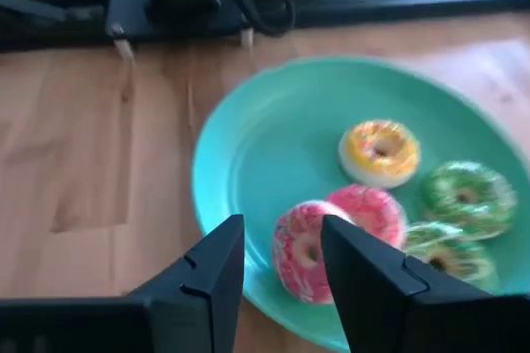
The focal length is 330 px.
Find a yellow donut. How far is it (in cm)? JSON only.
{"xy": [378, 144], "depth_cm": 20.8}
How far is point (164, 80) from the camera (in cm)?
27.4
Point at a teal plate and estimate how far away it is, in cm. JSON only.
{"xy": [266, 165], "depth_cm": 21.9}
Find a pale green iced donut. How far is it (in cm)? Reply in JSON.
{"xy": [469, 195], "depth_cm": 19.2}
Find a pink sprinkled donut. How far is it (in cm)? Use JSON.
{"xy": [297, 255], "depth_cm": 16.1}
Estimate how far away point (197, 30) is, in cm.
28.3
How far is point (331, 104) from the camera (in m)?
0.245
